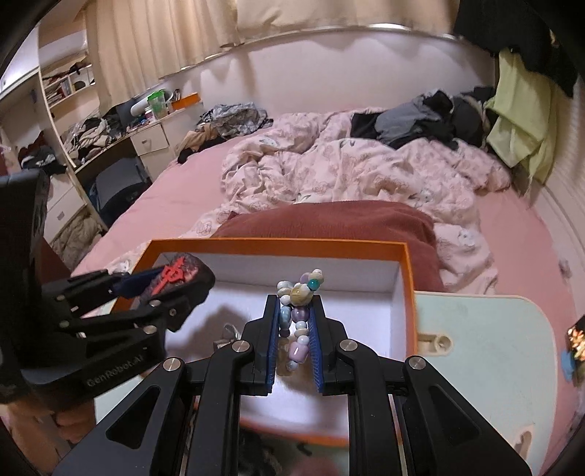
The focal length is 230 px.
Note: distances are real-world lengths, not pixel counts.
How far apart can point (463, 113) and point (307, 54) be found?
834 millimetres

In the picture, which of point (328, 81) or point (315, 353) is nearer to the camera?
point (315, 353)

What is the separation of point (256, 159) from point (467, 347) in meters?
0.69

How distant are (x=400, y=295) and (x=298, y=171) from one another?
20.15 inches

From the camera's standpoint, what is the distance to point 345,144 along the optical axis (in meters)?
0.54

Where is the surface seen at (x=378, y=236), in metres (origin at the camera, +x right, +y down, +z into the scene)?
(0.100, -0.010, 0.244)

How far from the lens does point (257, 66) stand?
3.285 ft

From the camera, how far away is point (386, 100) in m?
0.94

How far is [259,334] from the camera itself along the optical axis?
8.1cm

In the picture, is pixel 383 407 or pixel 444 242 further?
pixel 444 242

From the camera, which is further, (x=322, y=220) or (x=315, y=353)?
(x=322, y=220)

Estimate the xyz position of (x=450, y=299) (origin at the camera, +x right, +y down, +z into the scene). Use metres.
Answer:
(0.149, 0.051, 0.167)

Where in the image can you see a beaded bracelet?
(298,293)

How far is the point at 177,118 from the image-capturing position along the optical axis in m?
1.11

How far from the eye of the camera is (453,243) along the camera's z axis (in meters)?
0.32

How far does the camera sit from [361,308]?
181mm

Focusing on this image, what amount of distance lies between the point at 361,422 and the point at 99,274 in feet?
0.65

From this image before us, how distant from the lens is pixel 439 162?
564 millimetres
